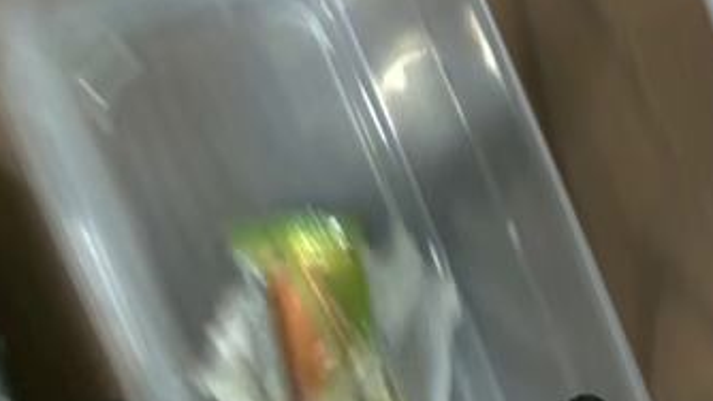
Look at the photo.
Q1. Quick check: how far is the spot at (13, 103) from the spot at (84, 169) (inches)? Just the number.
A1. 1.5

Q2. Quick check: how far is the spot at (671, 82) from the spot at (35, 265) (inches)? Just the number.
A2. 12.9

Q3. Quick check: how far is the spot at (274, 9) from the spot at (284, 235) (inches)? Just the number.
A3. 4.1

Q4. Checking: how far is the spot at (671, 82) from my camera right now (inches)? Just the number.
A4. 14.8

Q5. At what distance from the camera does the spot at (284, 235) appear (inches)? Just the number.
A5. 10.6

Q6. The spot at (13, 103) — depth (inches)? Just the number.
A6. 10.5

Q7. Is it the case that the spot at (35, 265) lies farther from the camera than the spot at (306, 141)? Reply YES or NO.
A7. NO

Q8. Quick one: depth of the spot at (84, 169) (inches)? Just the number.
A8. 10.7

